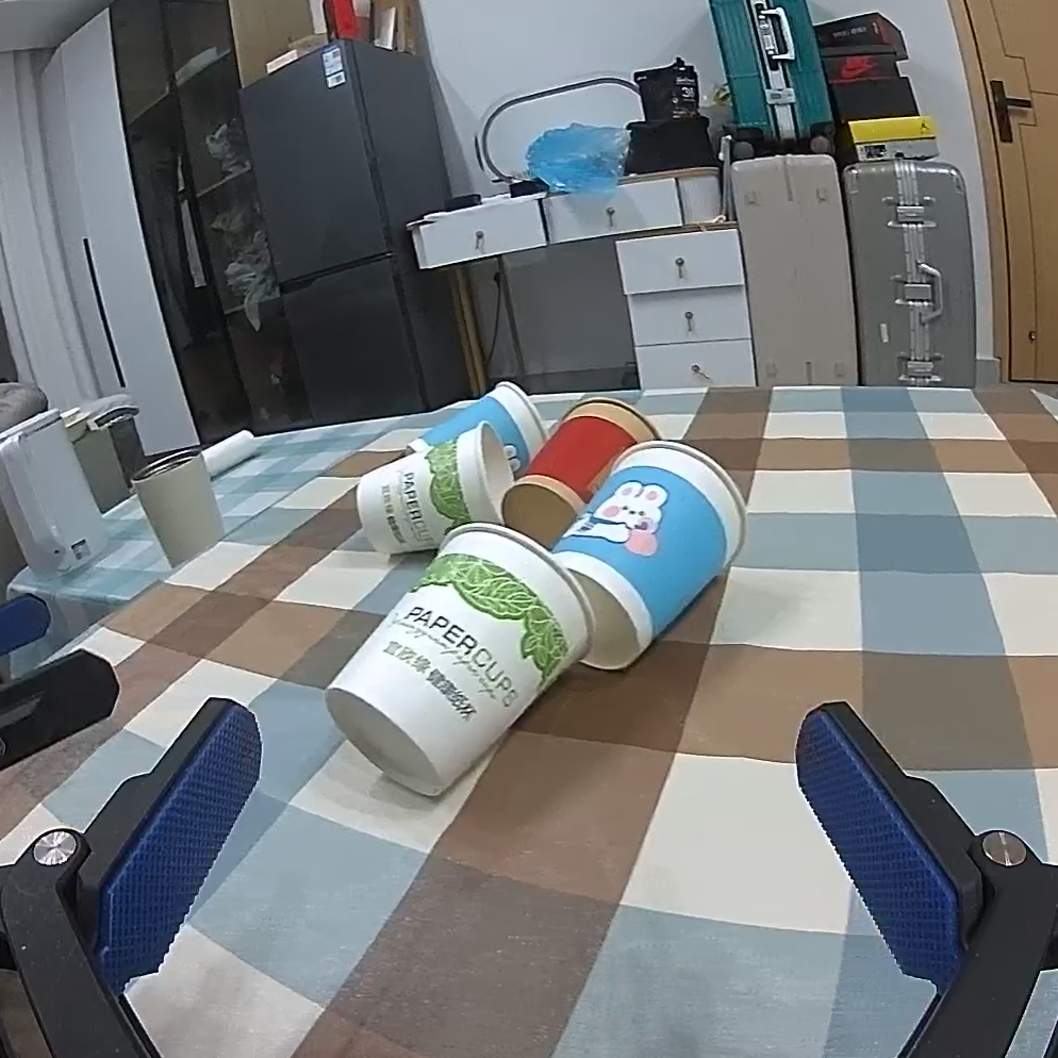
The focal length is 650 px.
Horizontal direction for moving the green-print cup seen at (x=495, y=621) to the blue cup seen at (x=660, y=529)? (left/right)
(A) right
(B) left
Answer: A
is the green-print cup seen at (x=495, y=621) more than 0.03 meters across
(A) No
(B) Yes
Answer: B
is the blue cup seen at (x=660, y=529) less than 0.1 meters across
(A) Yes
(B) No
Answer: A
